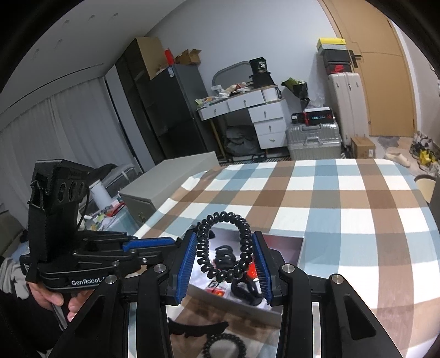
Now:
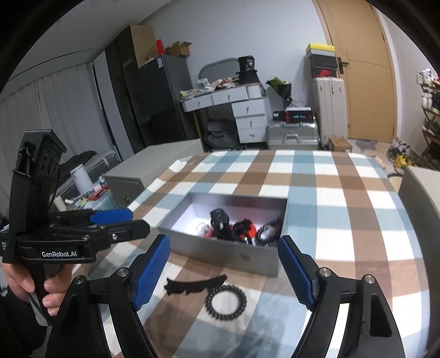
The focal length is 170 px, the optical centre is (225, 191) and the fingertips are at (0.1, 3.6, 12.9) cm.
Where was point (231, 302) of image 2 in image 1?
[229, 352]
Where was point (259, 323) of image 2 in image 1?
out of view
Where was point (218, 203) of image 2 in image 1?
[227, 238]
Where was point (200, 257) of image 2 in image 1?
[204, 299]
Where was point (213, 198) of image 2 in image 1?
[221, 233]
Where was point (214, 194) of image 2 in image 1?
[223, 228]
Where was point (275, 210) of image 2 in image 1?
[289, 250]
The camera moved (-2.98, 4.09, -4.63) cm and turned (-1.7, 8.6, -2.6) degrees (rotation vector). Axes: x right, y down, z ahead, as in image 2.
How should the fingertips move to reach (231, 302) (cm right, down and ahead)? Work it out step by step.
Same point in image 1: (229, 352)
Lens distortion: too large to triangulate
Depth by eye ≈ 18.0 cm
Right of the camera ≈ 0.8 cm
Down from the camera ≈ 13.8 cm
Offset = (right, down, depth) - fingertips = (0.8, 13.8, 18.0) - (0.1, 3.6, 12.9) = (0.7, 10.2, 5.1) cm
Between the fingers? no
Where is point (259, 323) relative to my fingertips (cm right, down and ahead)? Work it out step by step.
Same point in image 1: out of view, so can't triangulate
Depth by eye ≈ 14.8 cm
Right of the camera ≈ 4.0 cm
Down from the camera ≈ 15.0 cm
Offset = (right, down, depth) - fingertips = (4.0, 15.0, 14.8) - (0.1, 3.6, 12.9) = (3.9, 11.4, 1.9) cm
Between the fingers? no
